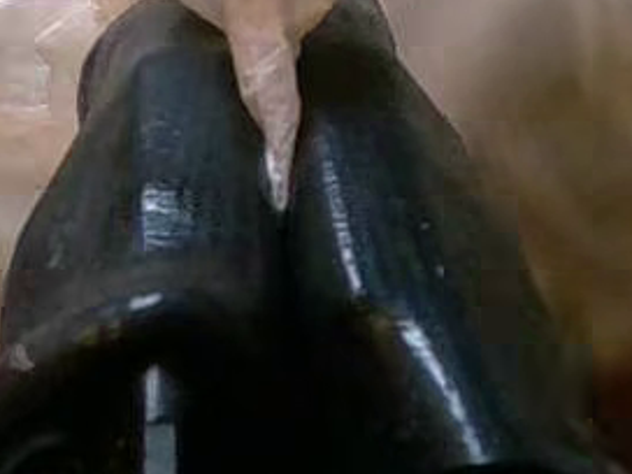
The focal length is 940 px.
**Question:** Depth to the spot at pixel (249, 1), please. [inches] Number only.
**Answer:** 2.6

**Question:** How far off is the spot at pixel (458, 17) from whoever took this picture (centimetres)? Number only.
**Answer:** 22.5

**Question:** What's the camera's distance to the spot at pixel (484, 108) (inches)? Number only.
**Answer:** 9.0

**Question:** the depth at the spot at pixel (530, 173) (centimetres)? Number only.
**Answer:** 23.8

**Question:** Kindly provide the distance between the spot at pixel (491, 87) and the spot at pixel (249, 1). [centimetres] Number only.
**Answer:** 17.0

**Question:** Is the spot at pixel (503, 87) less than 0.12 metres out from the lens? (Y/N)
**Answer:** N

